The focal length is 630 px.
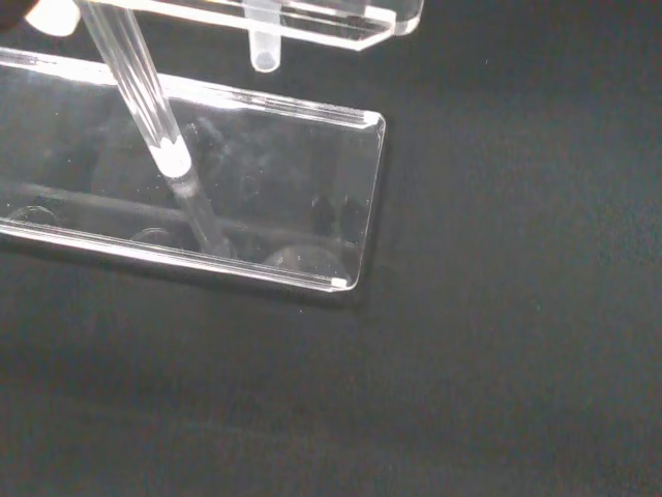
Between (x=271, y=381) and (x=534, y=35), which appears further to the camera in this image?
(x=534, y=35)

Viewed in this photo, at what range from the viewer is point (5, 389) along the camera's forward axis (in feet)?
0.93

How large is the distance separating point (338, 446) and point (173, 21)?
0.24 metres

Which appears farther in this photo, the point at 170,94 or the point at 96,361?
the point at 170,94

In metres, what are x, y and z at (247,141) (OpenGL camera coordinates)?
(-0.044, 0.056, -0.323)

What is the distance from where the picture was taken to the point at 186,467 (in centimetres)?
27.3

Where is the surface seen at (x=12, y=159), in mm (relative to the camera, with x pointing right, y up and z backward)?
(-159, 45, -317)

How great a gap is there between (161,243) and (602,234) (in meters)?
0.21

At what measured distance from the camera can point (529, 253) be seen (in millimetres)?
310

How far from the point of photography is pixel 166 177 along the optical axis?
1.035 ft

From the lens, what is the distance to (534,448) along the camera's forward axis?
28.0 cm

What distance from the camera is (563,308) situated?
0.30m

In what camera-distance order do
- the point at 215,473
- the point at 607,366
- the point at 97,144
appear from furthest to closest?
the point at 97,144, the point at 607,366, the point at 215,473

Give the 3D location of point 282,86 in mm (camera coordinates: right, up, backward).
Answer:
(-27, 87, -337)

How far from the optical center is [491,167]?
12.77 inches

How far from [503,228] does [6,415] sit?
244mm

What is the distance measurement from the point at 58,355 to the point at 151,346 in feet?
0.14

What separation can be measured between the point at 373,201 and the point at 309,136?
0.05 meters

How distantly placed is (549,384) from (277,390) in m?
0.12

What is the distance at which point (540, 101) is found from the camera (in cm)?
33.8

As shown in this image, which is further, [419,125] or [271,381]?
[419,125]

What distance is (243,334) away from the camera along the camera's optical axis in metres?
0.29

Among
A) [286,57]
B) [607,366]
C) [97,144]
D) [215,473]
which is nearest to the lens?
[215,473]
